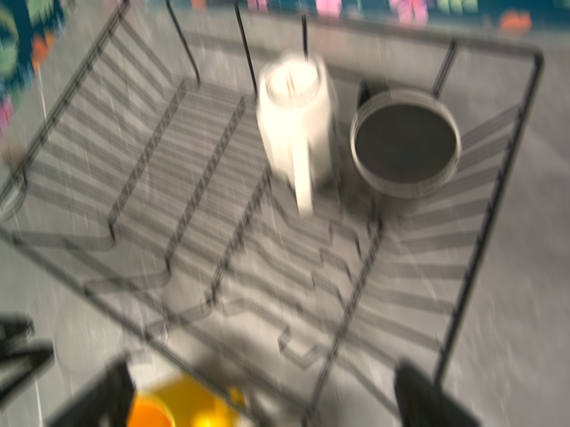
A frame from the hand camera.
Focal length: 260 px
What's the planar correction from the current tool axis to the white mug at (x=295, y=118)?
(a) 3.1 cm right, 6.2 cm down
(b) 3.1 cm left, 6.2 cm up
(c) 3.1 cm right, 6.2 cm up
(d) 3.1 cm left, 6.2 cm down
c
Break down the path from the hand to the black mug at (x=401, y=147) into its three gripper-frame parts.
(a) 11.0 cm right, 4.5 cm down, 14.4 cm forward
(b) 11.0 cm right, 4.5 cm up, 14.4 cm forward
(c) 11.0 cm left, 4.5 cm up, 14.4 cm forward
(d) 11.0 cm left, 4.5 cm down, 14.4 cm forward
b
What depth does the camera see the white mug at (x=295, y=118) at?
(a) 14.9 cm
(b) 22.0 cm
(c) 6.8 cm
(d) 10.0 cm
b
